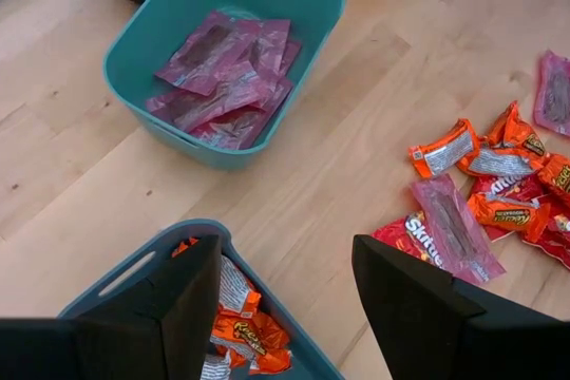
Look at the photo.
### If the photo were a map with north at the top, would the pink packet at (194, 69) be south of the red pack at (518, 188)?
no

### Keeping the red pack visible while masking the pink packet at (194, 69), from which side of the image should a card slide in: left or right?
left

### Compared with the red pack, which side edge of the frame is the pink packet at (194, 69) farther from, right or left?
right

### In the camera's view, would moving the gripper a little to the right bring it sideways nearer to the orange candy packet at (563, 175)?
yes

